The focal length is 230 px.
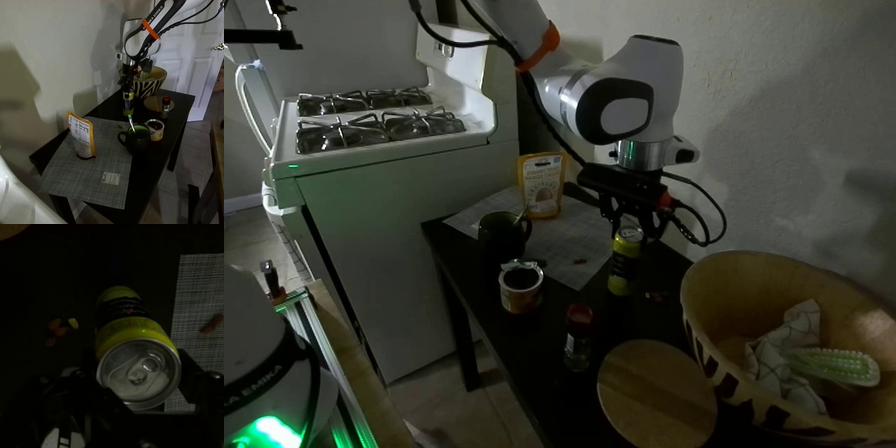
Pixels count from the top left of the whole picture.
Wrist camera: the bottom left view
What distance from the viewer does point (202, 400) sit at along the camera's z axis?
108 millimetres

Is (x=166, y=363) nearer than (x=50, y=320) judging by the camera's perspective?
Yes

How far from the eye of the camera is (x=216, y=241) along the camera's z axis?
26.2cm

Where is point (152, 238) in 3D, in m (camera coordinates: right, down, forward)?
(0.043, -0.107, 0.254)

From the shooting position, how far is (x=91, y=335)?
0.295 metres

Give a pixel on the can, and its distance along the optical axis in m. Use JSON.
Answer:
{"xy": [136, 348], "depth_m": 0.143}

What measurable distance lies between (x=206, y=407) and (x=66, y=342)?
0.223m

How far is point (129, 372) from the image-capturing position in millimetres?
146

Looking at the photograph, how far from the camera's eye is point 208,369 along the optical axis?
12.95 inches

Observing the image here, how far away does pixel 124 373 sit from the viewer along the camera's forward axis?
146mm

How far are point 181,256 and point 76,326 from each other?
14.7 centimetres

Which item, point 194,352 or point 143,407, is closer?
point 143,407

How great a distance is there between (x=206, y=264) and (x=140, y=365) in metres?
0.184

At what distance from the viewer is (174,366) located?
0.147 meters

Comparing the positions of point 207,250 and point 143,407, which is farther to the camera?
point 207,250

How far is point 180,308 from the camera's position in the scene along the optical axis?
0.290 m

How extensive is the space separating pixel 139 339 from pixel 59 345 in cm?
18.0

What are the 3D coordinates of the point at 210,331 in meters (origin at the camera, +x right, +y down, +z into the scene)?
(0.124, -0.006, 0.305)
